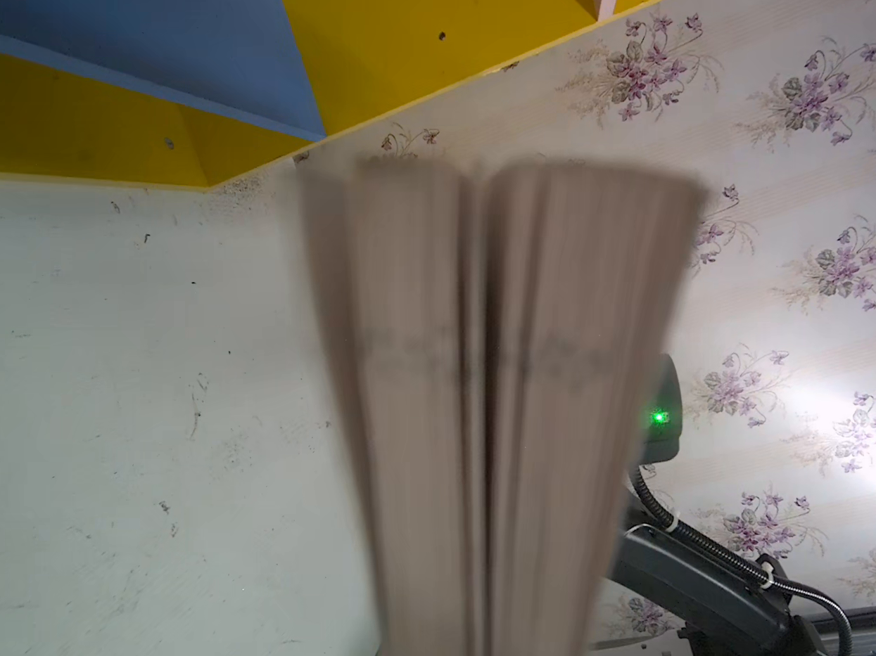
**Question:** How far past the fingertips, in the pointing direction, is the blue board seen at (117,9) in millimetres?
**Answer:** 228 mm

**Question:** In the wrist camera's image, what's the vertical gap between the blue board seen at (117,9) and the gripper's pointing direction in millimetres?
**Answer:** up: 120 mm

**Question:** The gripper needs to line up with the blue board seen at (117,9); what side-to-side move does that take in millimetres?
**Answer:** left: 188 mm

